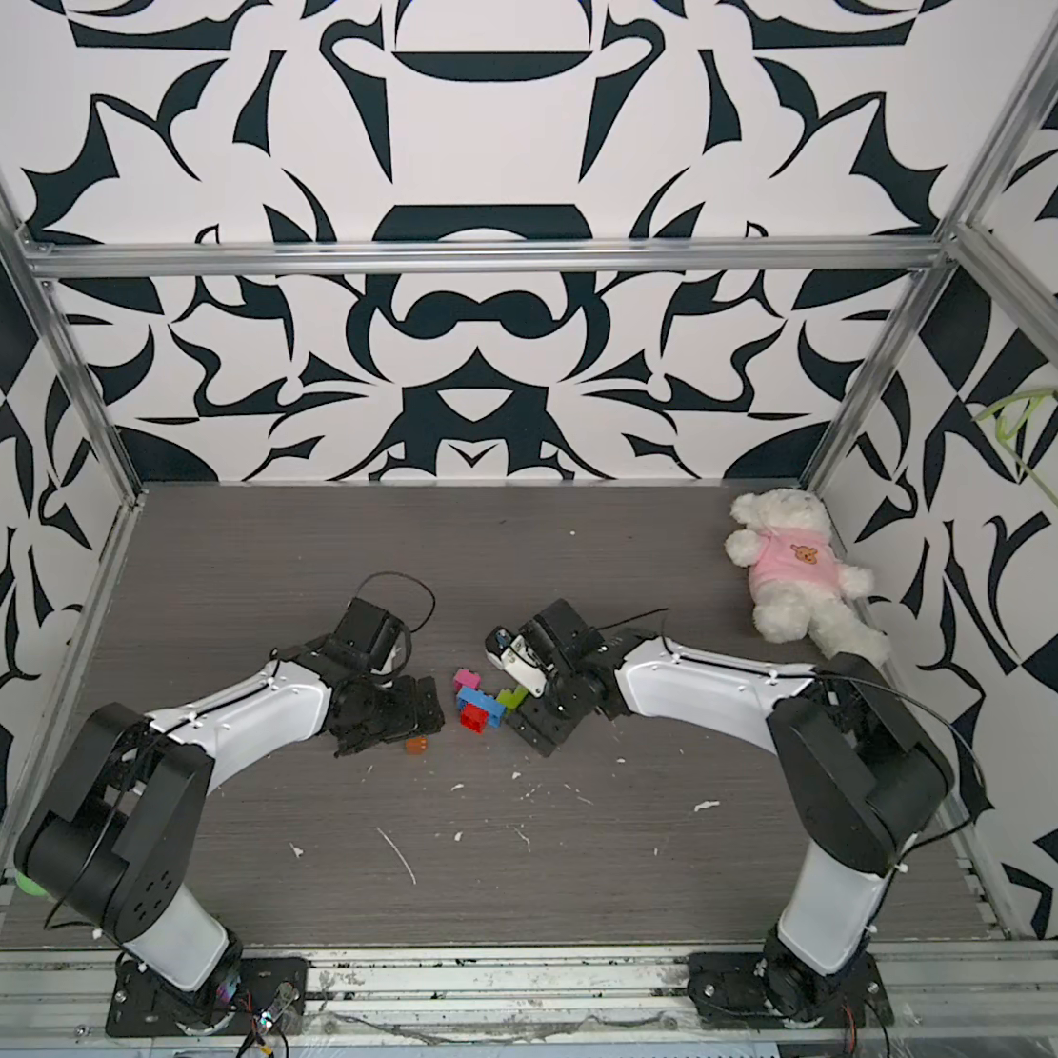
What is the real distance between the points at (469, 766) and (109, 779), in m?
0.506
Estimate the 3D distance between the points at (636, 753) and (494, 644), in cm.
24.6
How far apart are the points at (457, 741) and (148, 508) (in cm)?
65.7
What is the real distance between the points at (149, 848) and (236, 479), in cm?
88.9
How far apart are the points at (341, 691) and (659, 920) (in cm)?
46.3
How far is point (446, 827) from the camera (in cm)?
87.1
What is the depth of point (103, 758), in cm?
47.1
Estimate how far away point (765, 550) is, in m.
1.023
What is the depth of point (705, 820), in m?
0.880
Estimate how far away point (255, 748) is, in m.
0.558
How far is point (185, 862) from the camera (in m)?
0.482
